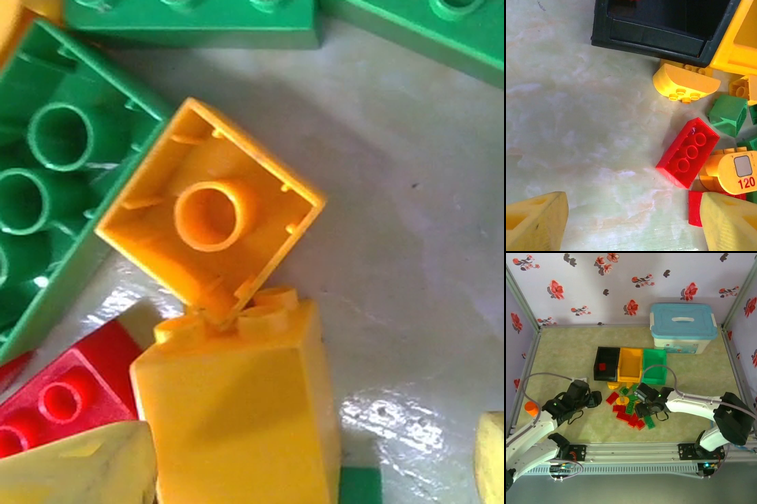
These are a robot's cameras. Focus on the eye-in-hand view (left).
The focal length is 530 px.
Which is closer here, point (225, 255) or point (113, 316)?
point (225, 255)

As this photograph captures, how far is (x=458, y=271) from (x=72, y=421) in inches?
3.57

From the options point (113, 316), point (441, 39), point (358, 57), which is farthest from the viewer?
point (113, 316)

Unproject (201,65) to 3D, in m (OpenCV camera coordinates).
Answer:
(-0.011, -0.041, 0.118)

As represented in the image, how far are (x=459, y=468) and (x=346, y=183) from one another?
7.2 cm

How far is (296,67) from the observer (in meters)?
0.114

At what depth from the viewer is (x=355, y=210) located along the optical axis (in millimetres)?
116

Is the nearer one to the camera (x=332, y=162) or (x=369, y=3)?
(x=369, y=3)

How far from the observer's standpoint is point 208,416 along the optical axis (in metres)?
0.100

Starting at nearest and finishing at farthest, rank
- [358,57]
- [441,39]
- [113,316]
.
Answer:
[441,39]
[358,57]
[113,316]

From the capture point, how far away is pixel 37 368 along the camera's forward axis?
5.44 inches

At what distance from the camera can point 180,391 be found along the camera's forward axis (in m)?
0.100

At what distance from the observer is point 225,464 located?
102 mm

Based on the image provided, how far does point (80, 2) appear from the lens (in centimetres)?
9.7

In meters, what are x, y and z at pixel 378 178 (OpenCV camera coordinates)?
(0.028, -0.016, 0.114)

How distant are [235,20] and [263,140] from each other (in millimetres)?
29

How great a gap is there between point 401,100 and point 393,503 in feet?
0.310

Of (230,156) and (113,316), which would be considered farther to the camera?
(113,316)

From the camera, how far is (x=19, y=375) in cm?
13.9

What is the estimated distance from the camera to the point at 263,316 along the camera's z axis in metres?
0.101

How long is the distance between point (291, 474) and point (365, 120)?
73 millimetres

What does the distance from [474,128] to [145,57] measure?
0.242 ft

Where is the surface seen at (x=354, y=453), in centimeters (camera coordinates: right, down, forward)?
(2.5, 4.8, 12.6)
